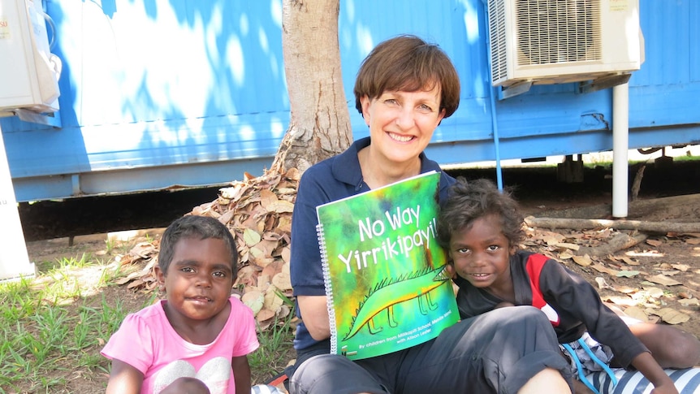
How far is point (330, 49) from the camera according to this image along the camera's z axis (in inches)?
125

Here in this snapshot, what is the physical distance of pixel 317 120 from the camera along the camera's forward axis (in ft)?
10.6

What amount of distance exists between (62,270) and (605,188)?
6187 millimetres

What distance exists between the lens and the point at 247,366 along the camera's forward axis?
1826mm

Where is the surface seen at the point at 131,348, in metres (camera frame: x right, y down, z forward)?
(-0.69, 0.48, 1.52)

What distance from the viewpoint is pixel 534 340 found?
1.44 metres

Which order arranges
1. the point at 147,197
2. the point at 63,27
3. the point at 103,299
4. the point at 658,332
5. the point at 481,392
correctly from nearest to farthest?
the point at 481,392, the point at 658,332, the point at 103,299, the point at 63,27, the point at 147,197

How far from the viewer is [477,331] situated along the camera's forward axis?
1558 mm

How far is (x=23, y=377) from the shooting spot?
223cm

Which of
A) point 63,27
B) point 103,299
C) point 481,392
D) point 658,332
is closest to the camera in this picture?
point 481,392

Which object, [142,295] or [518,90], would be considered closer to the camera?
[142,295]

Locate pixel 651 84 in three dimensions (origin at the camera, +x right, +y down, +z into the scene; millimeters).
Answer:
(3146, -1169, 4980)

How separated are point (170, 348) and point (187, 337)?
0.22 feet

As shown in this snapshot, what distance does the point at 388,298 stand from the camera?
1.61m

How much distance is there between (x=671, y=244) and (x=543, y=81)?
1.77 metres

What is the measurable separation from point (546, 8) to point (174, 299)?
151 inches

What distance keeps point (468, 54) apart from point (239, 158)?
2.55 m

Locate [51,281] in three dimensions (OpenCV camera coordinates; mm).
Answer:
(-2031, 575, 3250)

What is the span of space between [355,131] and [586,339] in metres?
3.27

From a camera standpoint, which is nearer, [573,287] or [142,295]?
[573,287]

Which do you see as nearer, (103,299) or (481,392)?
(481,392)

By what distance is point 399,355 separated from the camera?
1.69 meters

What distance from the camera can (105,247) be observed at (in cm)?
402
